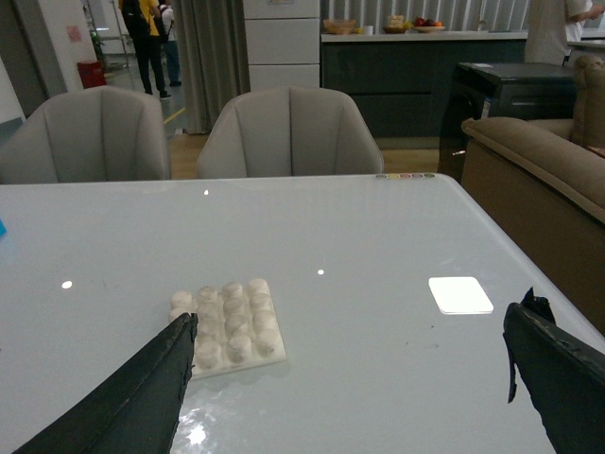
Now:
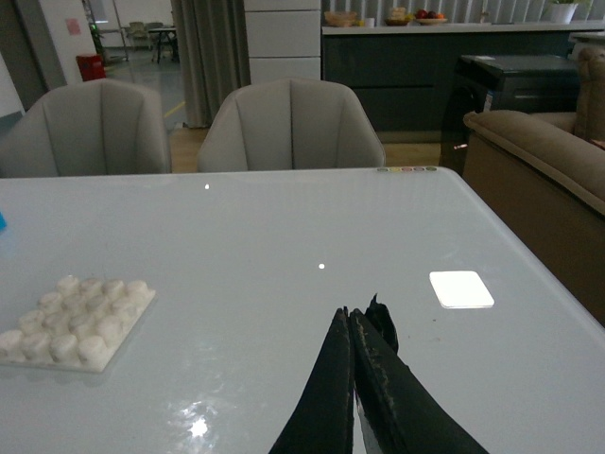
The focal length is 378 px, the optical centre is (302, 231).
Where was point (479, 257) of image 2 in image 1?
[477, 264]
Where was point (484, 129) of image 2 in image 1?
[482, 135]
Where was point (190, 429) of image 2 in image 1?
[188, 436]
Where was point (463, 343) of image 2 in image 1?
[462, 350]
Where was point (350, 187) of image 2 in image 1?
[348, 194]
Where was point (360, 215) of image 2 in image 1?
[359, 221]
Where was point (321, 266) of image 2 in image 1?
[321, 272]
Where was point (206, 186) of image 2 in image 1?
[205, 192]
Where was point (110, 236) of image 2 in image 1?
[109, 243]
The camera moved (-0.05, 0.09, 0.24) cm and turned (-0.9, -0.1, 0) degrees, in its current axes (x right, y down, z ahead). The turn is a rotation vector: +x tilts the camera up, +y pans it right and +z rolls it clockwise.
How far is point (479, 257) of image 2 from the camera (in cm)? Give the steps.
Match in image 1: (477, 264)
Lens distortion: small
With the camera's turn undone = (477, 264) rotated by (0.9, 0.1, 0) degrees = (478, 258)
Disparity in x = 478 − 479 = -1 px, too small to triangulate
Depth by eye ≈ 57.3 cm
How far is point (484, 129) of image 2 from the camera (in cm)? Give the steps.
Match in image 1: (482, 135)
Lens distortion: small
With the camera's turn undone = (482, 135) rotated by (0.9, 0.1, 0) degrees = (484, 129)
Disparity in x = 484 − 484 = 0 px, too small to triangulate
Depth by eye ≈ 152.4 cm
